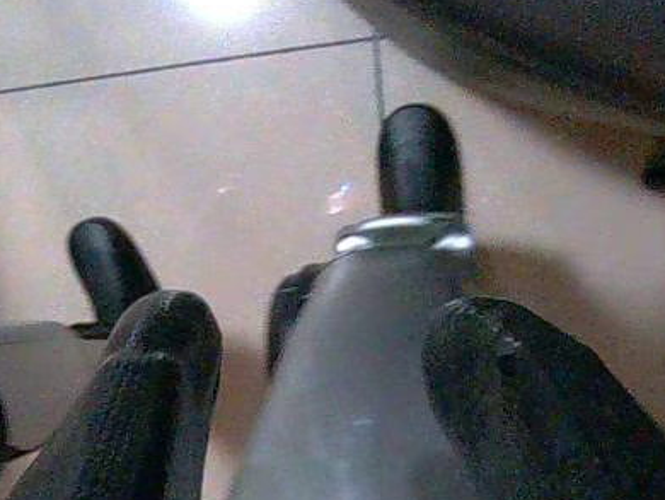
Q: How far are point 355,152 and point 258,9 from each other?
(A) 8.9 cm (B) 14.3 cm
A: B
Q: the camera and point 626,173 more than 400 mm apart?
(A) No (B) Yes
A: B
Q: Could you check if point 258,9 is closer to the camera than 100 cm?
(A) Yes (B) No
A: A
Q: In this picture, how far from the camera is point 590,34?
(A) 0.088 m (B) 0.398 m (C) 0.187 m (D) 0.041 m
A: C
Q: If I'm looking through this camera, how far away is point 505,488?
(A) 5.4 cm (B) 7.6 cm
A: B
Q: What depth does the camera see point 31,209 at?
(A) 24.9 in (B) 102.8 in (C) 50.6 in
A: A
